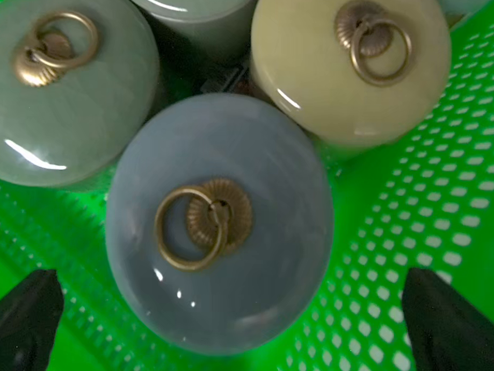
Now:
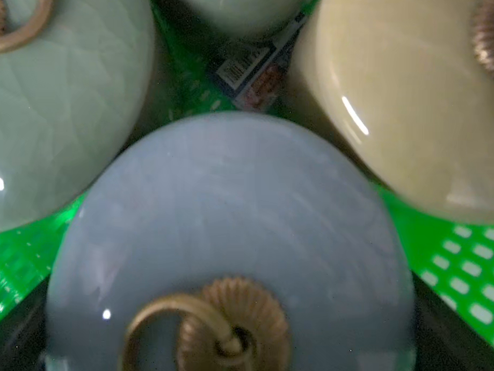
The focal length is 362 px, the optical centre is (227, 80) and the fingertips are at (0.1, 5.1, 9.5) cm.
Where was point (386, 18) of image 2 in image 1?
[288, 25]
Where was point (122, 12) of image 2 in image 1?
[138, 41]
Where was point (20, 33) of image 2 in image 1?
[81, 57]
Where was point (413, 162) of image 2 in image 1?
[311, 108]
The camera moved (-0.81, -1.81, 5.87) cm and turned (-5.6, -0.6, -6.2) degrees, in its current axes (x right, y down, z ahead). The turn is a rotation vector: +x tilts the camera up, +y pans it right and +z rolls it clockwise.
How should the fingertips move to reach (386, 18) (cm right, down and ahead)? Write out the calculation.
In image 1: (288, 25)
Lens distortion: small
Corrected for the turn = (288, 25) rotated by (5.6, 0.6, 6.2) degrees = (301, -5)
Shift in x = 301 − 386 = -85 px
Pixels from centre = 301 − 227 = 74 px
Depth = (focal length × move right − pixels from centre × move ahead) ÷ shift = (362 × (-0.81) − 74 × 5.87) ÷ (-85) = (-293.22 − 434.38) ÷ (-85) = -727.6 ÷ (-85) = 8.6 cm
Right of the camera = (x − centre x) × depth ÷ focal length = (386 − 227) × 8.6 ÷ 362 = 3.8 cm
Down from the camera = (y − centre y) × depth ÷ focal length = (18 − 80) × 8.6 ÷ 362 = -1.5 cm
From the fingertips = (right, down, depth) − fingertips = (3.8, -1.5, 8.6) − (0.1, 5.1, 9.5) = (3.7, -6.6, -0.9) cm
Would closing now pinch that exact spot? no
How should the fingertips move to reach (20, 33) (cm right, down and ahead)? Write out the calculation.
In image 1: (81, 57)
Lens distortion: small
Corrected for the turn = (81, 57) rotated by (5.6, 0.6, 6.2) degrees = (89, 6)
Shift in x = 89 − 20 = 69 px
Pixels from centre = 89 − 227 = -138 px
Depth = (focal length × move right − pixels from centre × move ahead) ÷ shift = (362 × (-0.81) − (-138) × 5.87) ÷ 69 = (-293.22 − (-810.06)) ÷ 69 = 516.84 ÷ 69 = 7.5 cm
Right of the camera = (x − centre x) × depth ÷ focal length = (20 − 227) × 7.5 ÷ 362 = -4.3 cm
Down from the camera = (y − centre y) × depth ÷ focal length = (33 − 80) × 7.5 ÷ 362 = -1.0 cm
From the fingertips = (right, down, depth) − fingertips = (-4.3, -1.0, 7.5) − (0.1, 5.1, 9.5) = (-4.4, -6.1, -2.0) cm
Would closing now pinch that exact spot? no
